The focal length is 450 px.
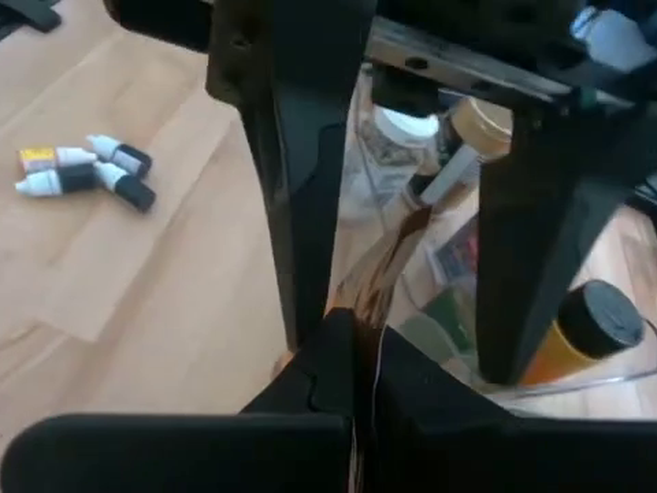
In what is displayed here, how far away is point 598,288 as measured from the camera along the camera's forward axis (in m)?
0.275

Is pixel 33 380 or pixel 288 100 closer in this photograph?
pixel 288 100

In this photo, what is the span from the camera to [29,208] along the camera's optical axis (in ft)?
0.938

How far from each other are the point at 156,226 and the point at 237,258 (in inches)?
2.42

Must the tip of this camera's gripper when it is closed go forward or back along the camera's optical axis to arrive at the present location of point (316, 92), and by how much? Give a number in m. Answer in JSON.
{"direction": "back", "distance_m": 0.018}

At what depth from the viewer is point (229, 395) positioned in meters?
0.268

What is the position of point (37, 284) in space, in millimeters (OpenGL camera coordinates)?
(-176, -23, -262)

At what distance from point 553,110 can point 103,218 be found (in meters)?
0.281

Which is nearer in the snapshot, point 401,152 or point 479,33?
point 479,33

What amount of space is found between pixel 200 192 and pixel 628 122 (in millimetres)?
294

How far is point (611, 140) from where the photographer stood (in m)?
0.111

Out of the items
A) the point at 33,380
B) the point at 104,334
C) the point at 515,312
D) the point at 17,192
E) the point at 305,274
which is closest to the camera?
the point at 305,274

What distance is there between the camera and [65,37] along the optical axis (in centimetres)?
38.5

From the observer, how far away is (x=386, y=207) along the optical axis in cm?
41.1

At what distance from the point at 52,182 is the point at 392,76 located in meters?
0.254

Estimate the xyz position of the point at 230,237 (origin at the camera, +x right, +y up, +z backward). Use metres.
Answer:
(-0.074, 0.007, -0.333)

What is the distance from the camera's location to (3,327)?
0.242m

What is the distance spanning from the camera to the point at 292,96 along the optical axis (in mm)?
91

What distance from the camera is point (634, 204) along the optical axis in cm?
58.9

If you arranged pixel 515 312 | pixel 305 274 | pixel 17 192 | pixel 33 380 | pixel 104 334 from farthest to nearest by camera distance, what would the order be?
1. pixel 17 192
2. pixel 104 334
3. pixel 33 380
4. pixel 515 312
5. pixel 305 274

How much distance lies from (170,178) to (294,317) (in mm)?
276

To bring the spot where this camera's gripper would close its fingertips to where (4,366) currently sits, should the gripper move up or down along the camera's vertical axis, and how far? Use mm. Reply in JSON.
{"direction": "down", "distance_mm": 45}

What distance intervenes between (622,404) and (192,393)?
1.183ft

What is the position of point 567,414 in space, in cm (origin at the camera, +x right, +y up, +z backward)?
(19.1, -13.5, -36.0)

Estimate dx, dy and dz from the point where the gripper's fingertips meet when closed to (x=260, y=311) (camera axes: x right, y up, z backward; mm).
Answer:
(-54, -26, -198)

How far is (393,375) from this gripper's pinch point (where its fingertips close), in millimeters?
38

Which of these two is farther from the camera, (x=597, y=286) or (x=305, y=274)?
(x=597, y=286)
